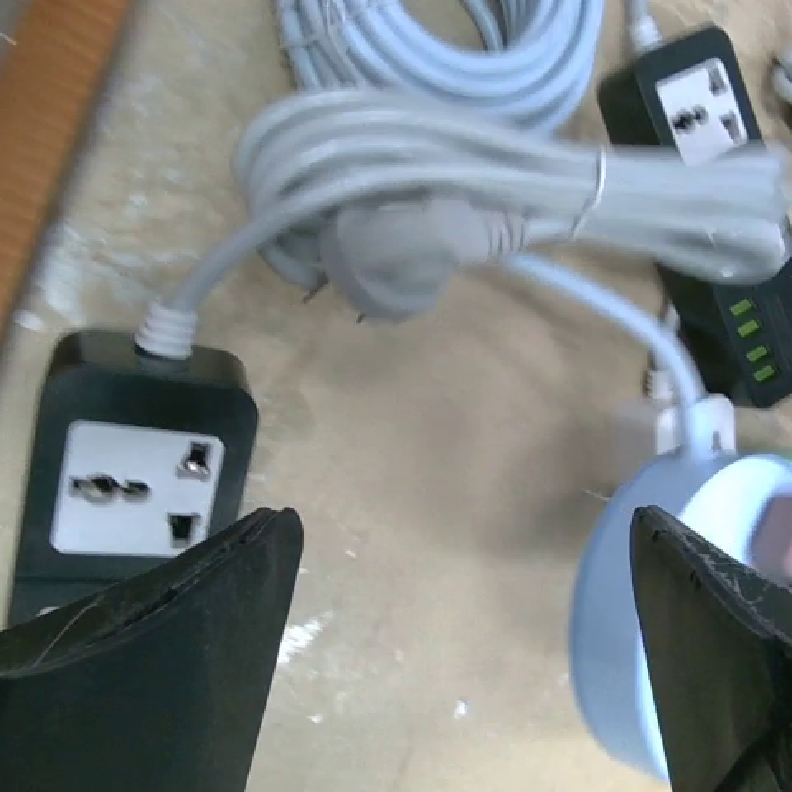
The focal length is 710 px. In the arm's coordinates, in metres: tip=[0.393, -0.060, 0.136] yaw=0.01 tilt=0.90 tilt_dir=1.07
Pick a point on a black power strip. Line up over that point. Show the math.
Black power strip: pixel (675, 99)
Going straight down, the gripper lands at: (296, 450)
Error right in the picture ≈ 0.140 m
Error up in the picture ≈ 0.135 m
Picture right, in the arm's axes = (cos(yaw), sin(yaw)) = (cos(0.01), sin(0.01)) = (1.000, 0.010)
Picture up, in the arm's axes = (-sin(yaw), cos(yaw)) = (-0.010, 1.000)
Move = error right · picture right + error up · picture up = 0.140 · (1.000, 0.010) + 0.135 · (-0.010, 1.000) = (0.139, 0.136) m
New position = tip + move = (0.393, -0.060) + (0.139, 0.136) = (0.532, 0.076) m
Distance to move = √(0.139² + 0.136²) = 0.194 m
Already lined up (within 0.02 m)? 0.194 ≥ 0.02, so no
